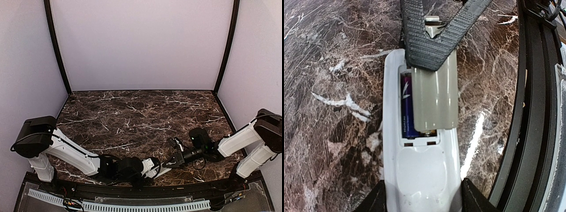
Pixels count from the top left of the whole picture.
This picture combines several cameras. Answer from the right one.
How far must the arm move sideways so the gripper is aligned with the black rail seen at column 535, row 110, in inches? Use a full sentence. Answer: The arm's lateral step to align the jaws with the black rail seen at column 535, row 110 is 4.2 inches to the right.
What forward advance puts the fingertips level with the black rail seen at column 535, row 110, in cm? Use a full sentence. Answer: For the fingertips to be even with the black rail seen at column 535, row 110, the arm must advance 4.3 centimeters.
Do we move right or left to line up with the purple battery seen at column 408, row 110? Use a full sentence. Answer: The lateral correction needed for the purple battery seen at column 408, row 110 is to the left.
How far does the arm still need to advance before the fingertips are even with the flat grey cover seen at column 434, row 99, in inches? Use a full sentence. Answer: Projected onto the approach axis, the distance from the fingertips to the flat grey cover seen at column 434, row 99 comes to 0.3 inches.
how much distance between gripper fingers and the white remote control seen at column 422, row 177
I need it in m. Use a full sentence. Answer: Distance from the claw tips to the white remote control seen at column 422, row 177 is estimated at 0.018 meters.
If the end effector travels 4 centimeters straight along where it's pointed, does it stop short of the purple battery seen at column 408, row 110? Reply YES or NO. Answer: NO.
